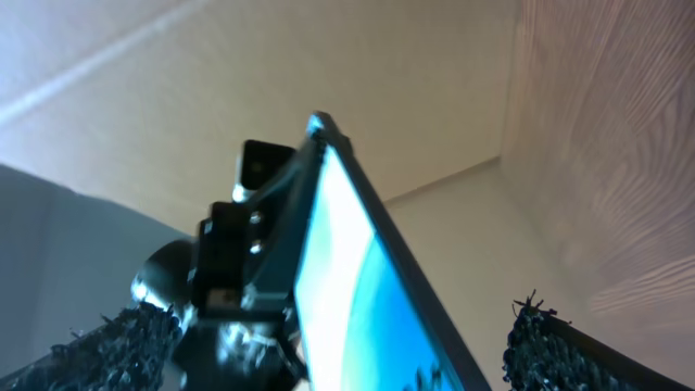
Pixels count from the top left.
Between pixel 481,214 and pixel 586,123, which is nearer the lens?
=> pixel 586,123
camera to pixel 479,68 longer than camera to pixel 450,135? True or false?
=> false
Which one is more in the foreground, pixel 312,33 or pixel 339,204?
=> pixel 339,204
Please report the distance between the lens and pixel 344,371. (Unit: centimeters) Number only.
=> 11.5
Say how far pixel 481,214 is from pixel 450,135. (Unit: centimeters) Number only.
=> 27.7
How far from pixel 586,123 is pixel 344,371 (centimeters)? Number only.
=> 50.9
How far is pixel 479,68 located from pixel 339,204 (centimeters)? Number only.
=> 57.3
